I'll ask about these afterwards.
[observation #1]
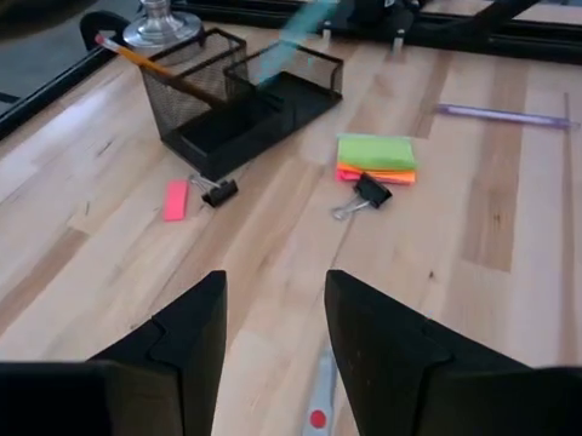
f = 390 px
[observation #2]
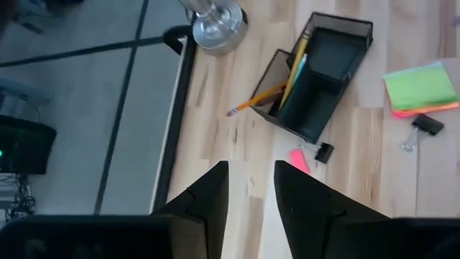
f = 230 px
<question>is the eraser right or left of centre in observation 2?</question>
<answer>Right.</answer>
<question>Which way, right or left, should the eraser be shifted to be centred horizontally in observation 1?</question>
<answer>Right.</answer>
